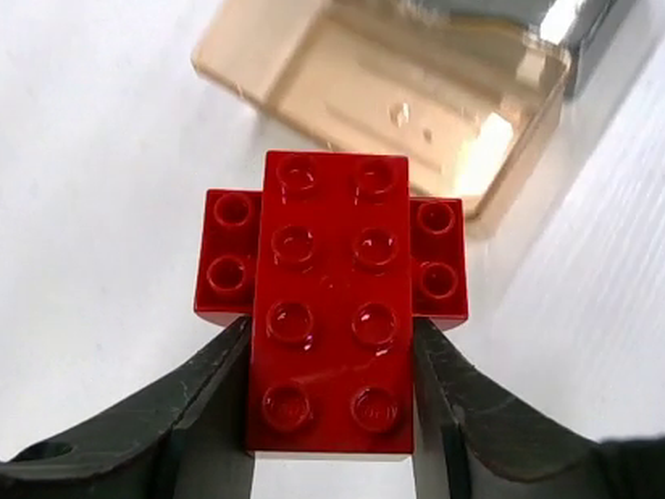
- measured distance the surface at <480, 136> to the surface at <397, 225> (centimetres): 20.3
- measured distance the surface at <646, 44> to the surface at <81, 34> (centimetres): 33.9
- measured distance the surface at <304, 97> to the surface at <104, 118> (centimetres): 13.3
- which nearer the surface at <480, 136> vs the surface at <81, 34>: surface at <480, 136>
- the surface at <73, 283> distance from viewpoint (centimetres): 38.7
